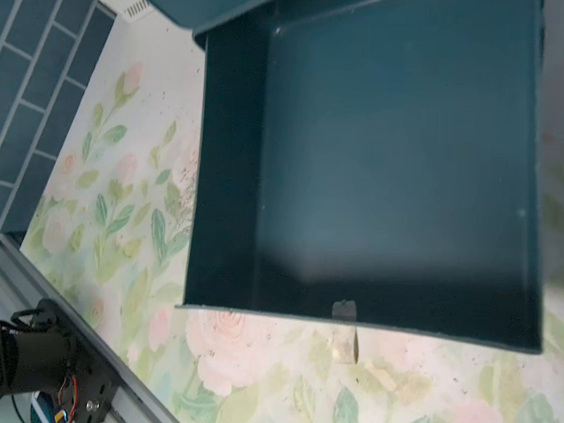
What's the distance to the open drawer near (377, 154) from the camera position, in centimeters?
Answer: 21.5 cm
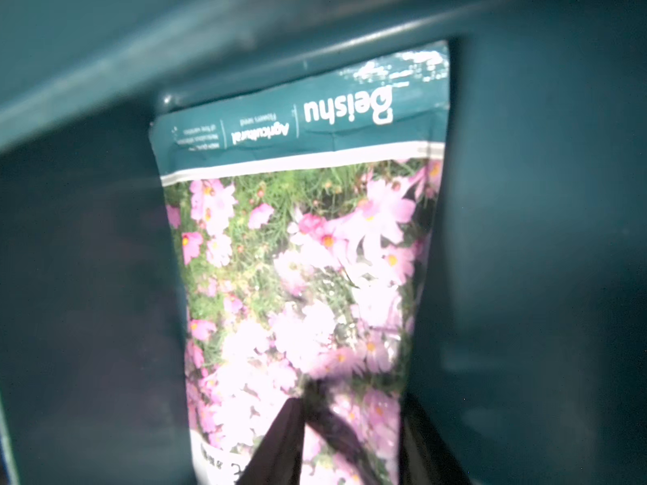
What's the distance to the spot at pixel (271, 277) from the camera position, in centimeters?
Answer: 9.1 cm
